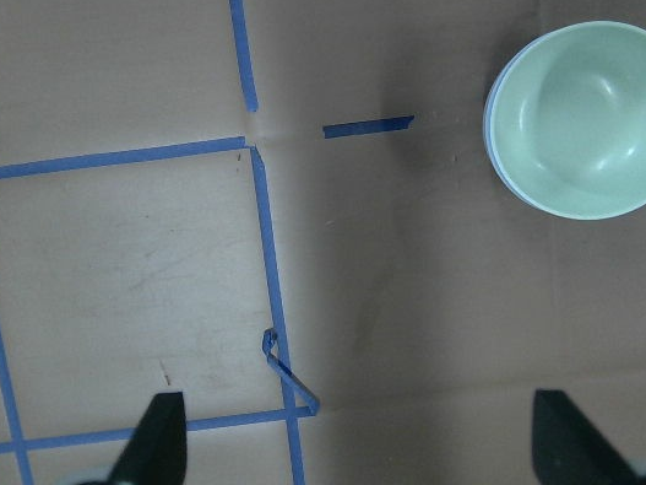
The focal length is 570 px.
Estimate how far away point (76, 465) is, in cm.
50.0
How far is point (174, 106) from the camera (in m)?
0.454
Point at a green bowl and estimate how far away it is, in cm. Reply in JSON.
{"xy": [591, 113], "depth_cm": 45.0}
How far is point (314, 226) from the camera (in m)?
0.471
